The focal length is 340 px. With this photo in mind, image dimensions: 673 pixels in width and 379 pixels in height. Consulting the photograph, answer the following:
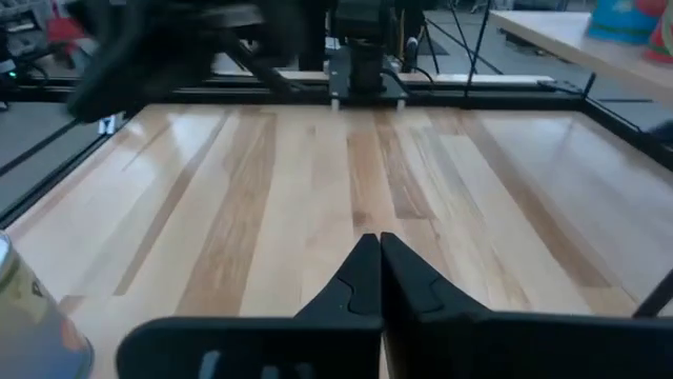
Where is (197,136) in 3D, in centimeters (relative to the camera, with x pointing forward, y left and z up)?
(47.4, 20.0, 7.6)

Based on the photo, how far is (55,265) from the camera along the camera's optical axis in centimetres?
28.2

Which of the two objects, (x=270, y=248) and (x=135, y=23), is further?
(x=270, y=248)

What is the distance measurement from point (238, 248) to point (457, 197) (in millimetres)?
233

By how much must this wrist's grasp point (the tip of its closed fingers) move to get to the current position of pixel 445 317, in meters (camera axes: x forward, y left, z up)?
(-0.053, -0.007, -0.002)

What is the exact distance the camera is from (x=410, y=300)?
6.4 centimetres

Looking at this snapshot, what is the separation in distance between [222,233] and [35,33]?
4271 millimetres

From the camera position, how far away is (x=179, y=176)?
1.290 ft

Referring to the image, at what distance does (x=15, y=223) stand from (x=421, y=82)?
584 mm

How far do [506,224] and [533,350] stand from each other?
33.6 cm

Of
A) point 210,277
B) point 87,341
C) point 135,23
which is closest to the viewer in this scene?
point 135,23

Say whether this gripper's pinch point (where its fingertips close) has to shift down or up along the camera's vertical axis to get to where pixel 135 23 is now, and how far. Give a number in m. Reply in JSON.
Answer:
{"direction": "up", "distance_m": 0.112}

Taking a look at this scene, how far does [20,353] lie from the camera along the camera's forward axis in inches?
6.61

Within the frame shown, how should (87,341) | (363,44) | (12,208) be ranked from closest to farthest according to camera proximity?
(87,341), (12,208), (363,44)

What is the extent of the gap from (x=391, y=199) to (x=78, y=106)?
27.5 cm

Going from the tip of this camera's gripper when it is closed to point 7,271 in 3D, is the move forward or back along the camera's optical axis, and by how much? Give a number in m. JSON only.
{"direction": "forward", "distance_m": 0.051}

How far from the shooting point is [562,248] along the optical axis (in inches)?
12.18

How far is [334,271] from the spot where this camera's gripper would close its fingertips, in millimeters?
183

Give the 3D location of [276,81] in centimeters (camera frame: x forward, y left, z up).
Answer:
(54.8, 10.4, 17.6)

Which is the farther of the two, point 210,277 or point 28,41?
point 28,41

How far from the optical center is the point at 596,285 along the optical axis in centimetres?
27.7

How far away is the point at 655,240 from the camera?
321 millimetres

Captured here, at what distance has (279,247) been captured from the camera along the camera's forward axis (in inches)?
12.01

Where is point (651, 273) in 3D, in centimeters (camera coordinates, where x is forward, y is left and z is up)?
(28.9, -26.6, -7.0)

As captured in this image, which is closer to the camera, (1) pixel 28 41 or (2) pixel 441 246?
(2) pixel 441 246

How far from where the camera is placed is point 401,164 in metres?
0.42

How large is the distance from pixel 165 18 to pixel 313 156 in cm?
25.9
